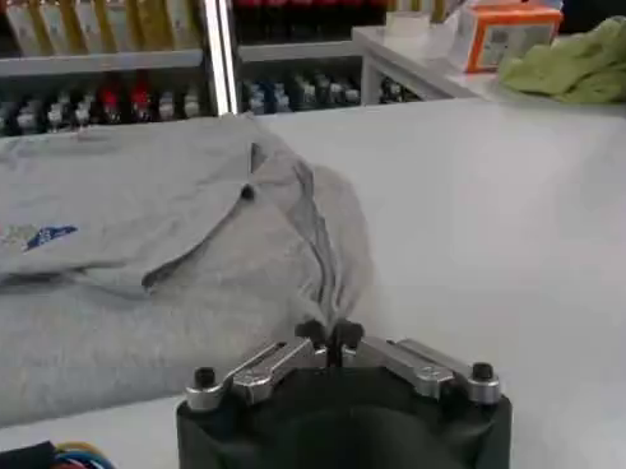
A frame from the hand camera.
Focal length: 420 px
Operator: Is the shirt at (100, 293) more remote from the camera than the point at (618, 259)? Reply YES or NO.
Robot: NO.
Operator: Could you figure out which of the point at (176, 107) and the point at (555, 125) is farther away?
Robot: point at (176, 107)
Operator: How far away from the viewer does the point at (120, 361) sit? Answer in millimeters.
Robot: 204
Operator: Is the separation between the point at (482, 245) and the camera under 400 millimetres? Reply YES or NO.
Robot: YES.
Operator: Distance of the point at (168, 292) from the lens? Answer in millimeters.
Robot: 242
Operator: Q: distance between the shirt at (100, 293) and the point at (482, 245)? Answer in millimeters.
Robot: 253
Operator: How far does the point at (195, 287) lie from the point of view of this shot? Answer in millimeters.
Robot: 245
